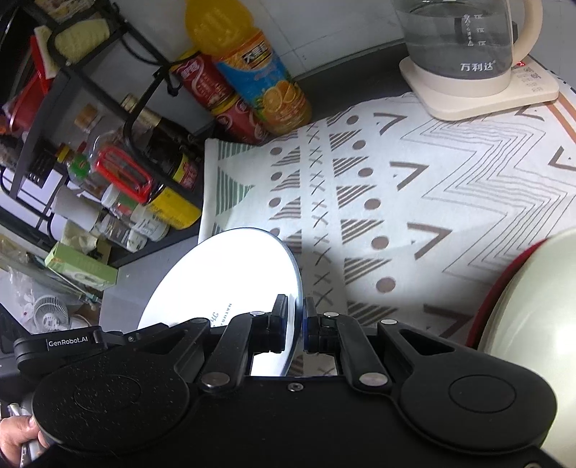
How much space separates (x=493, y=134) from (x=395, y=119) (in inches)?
4.88

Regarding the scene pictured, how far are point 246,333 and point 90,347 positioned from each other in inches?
5.65

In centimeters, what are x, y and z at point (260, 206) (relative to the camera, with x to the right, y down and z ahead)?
(-4.6, -4.0, 34.5)

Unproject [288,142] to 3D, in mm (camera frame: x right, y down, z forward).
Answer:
(-10, -139, 371)

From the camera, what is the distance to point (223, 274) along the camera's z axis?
0.199 meters

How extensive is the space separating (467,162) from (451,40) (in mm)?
133

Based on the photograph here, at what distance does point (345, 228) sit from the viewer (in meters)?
0.271

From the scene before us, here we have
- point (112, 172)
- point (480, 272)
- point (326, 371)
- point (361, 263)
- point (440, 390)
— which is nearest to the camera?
point (440, 390)

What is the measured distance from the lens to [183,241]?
0.408m

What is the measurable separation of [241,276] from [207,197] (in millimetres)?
183

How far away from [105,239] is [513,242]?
611mm

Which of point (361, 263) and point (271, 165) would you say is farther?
point (271, 165)

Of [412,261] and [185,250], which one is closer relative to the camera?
[412,261]

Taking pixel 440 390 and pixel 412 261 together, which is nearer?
pixel 440 390

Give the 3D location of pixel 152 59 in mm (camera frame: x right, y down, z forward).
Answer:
(-222, -277, 304)

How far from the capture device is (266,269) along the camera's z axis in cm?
17.6

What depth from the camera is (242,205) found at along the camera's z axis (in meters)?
0.365

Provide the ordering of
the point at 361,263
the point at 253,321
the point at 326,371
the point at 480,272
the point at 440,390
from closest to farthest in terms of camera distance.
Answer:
the point at 440,390, the point at 253,321, the point at 480,272, the point at 326,371, the point at 361,263

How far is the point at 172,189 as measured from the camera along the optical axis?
0.976ft

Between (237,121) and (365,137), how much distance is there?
19.6 cm

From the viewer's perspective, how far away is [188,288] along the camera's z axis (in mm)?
207

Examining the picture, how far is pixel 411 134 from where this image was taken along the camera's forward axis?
0.274 metres

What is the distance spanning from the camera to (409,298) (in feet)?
0.685
